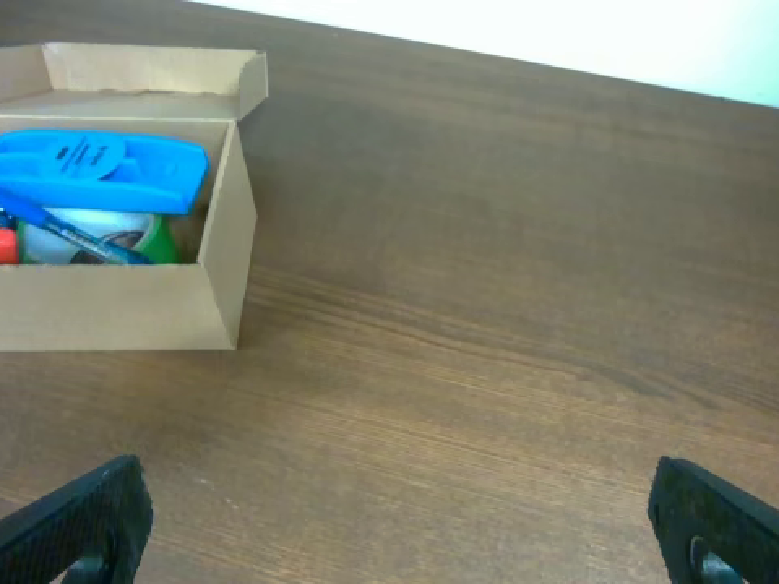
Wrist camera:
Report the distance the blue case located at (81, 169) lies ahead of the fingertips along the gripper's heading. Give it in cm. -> 26.4
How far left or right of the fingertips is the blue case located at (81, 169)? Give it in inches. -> left by 8.2
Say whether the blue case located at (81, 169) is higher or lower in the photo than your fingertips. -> higher
